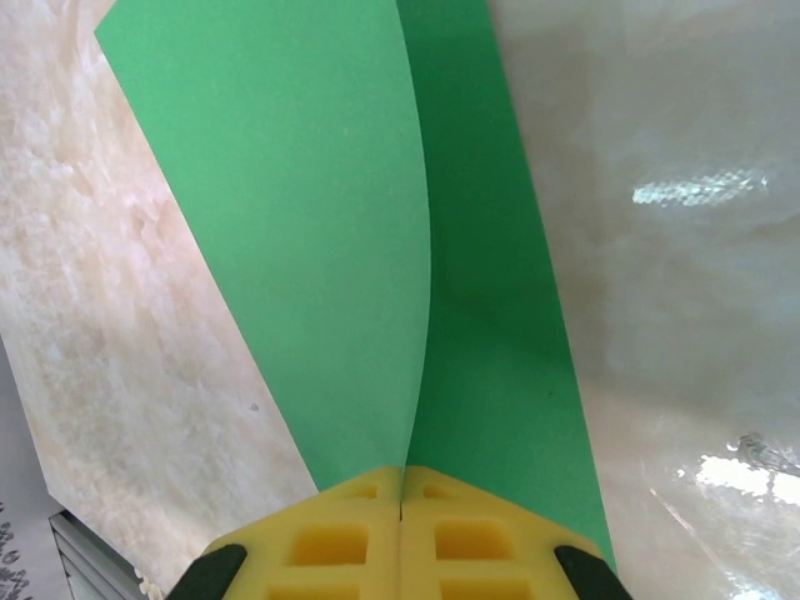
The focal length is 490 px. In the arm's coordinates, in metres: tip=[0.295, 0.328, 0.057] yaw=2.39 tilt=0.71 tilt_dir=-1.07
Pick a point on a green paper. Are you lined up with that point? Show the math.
Green paper: at (273, 106)
Where the gripper would land if lowered vertically: (507, 411)
Error right in the image ≈ -0.084 m
Error up in the image ≈ 0.081 m
Image right, in the arm's axes = (cos(yaw), sin(yaw)) = (cos(2.39), sin(2.39)) = (-0.731, 0.683)
Image up, in the arm's axes = (-sin(yaw), cos(yaw)) = (-0.683, -0.731)
Move = error right × image right + error up × image up = -0.084 × (-0.731, 0.683) + 0.081 × (-0.683, -0.731) = (0.006, -0.117) m
Target = tip + move = (0.295, 0.328) + (0.006, -0.117) = (0.301, 0.211) m
Distance to move = √(0.006² + (-0.117)²) = 0.117 m
Lined up (within 0.02 m)? 0.117 ≥ 0.02, so no
